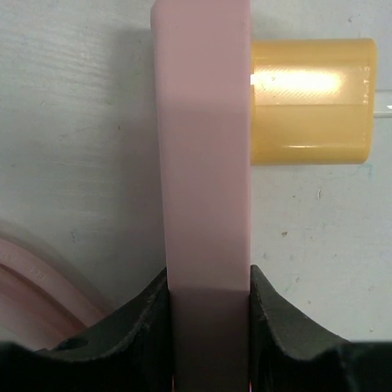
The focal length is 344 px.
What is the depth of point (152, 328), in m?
0.089
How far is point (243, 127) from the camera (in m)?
0.098
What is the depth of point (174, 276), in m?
0.108
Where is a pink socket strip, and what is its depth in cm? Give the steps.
Location: (206, 132)
Edge pixels: (163, 210), (249, 210)
Apparent size = 249 − 163 = 86 px
True size ≈ 2.6 cm
Depth = focal length × true size / apparent size = 344 × 2.6 / 86 = 10.4 cm
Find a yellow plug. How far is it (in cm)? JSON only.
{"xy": [311, 101], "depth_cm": 11.7}
